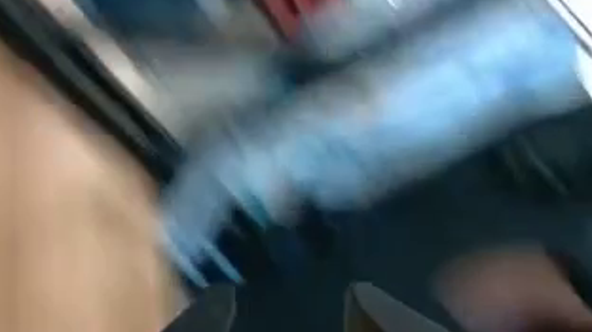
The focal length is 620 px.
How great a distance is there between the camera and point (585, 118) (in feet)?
2.574

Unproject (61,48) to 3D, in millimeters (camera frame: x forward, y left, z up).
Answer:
(539, 210, 105)

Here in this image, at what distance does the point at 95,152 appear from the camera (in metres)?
0.548

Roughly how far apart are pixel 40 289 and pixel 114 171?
0.195m

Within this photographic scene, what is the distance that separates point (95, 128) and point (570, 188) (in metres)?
0.528

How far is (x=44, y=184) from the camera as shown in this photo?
45.0cm

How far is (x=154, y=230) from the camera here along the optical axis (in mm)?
587

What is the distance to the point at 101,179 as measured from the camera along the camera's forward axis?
536mm

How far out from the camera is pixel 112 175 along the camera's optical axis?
559 mm

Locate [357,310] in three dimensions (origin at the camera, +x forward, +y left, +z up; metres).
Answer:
(0.095, -0.009, -0.022)

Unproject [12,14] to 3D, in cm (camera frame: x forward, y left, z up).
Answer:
(49.7, 23.5, 12.6)

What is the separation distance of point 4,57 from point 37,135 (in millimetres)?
70

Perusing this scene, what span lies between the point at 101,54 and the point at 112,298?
0.815ft

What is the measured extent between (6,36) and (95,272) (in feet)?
0.693

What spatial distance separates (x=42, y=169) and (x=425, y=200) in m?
0.475

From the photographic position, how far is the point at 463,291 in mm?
682

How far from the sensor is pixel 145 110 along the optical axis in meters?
0.619

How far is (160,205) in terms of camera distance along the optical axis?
62.8 cm
